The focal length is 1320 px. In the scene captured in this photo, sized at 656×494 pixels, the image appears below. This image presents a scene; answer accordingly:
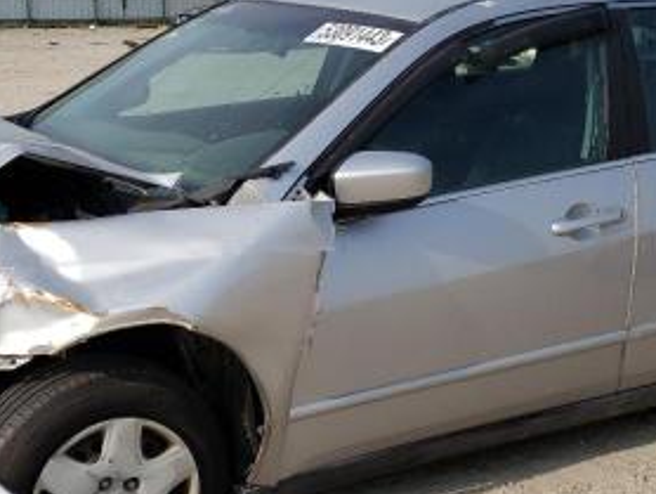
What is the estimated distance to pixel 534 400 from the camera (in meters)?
4.26

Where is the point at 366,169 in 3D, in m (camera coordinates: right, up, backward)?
(0.11, 0.22, -3.70)

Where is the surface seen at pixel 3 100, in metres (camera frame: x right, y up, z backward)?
(-4.06, 1.83, -16.62)

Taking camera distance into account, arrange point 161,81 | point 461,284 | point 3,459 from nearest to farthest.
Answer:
point 3,459 → point 461,284 → point 161,81

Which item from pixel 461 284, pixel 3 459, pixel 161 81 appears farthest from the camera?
pixel 161 81

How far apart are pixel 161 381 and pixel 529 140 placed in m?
1.46

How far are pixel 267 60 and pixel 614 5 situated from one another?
3.90ft

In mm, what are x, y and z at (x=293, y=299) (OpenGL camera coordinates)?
(-94, -143, -3618)

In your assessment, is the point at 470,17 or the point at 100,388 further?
the point at 470,17

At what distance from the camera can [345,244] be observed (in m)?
3.74

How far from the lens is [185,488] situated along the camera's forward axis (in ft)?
11.9

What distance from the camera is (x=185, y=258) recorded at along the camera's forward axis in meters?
3.50

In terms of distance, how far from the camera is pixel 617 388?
14.7 feet

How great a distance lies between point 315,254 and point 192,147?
29.4 inches

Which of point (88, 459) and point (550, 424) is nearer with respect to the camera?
point (88, 459)

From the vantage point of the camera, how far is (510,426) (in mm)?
4279

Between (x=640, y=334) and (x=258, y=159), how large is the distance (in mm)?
1450

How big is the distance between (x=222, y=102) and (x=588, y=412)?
1.61 meters

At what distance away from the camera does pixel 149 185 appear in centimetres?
381

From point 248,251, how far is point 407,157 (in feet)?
1.82

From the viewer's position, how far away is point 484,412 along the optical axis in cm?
415

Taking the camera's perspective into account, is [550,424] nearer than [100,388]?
No

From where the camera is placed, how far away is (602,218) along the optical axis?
4.20m
